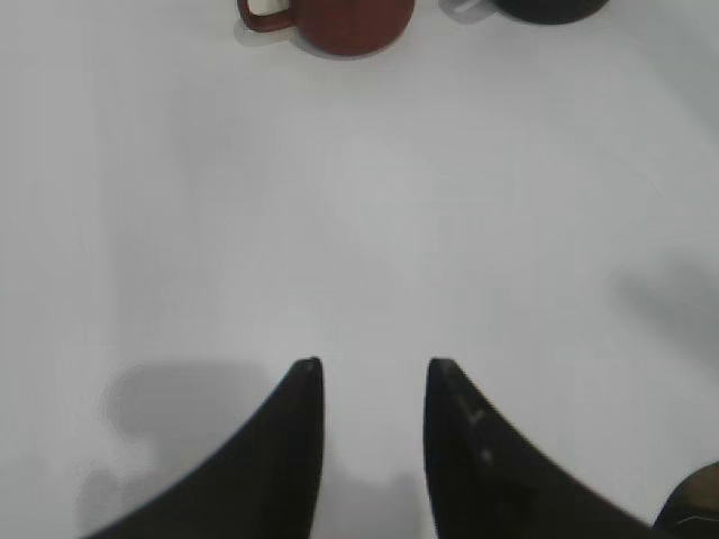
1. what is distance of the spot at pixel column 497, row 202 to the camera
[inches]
12.5 in
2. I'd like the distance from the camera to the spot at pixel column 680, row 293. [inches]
11.1 in
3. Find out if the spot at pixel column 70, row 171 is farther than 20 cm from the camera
yes
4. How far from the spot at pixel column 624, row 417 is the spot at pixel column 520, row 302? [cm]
6.9 cm
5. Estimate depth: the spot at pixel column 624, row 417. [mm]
254 mm
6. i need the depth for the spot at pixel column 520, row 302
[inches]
11.2 in
